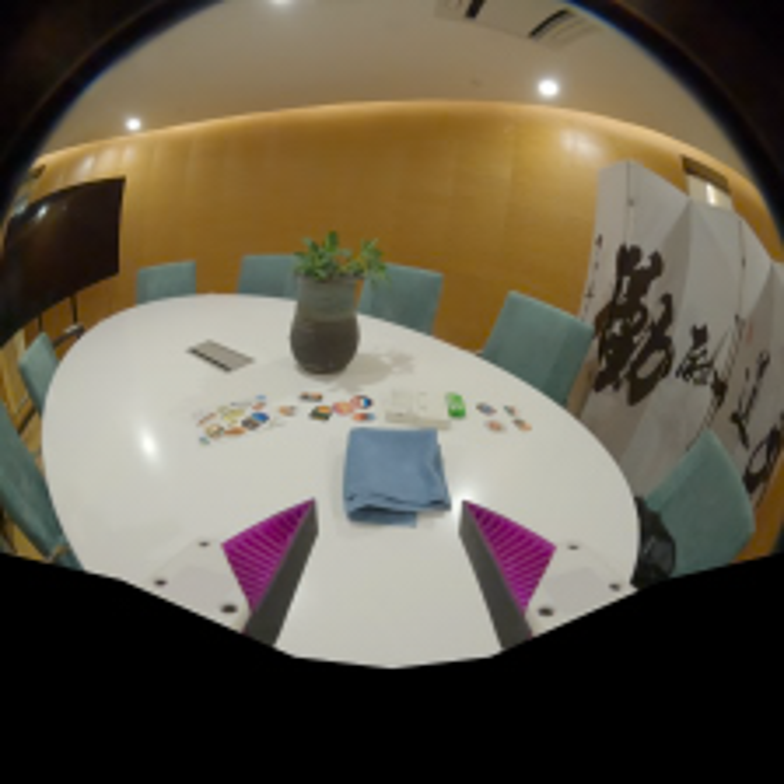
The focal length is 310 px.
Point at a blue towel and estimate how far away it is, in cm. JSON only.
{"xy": [390, 474], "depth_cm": 52.4}
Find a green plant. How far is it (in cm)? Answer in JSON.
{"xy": [323, 260], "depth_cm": 69.5}
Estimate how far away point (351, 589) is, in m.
0.353
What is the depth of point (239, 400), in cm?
70.8
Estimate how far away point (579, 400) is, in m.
1.398
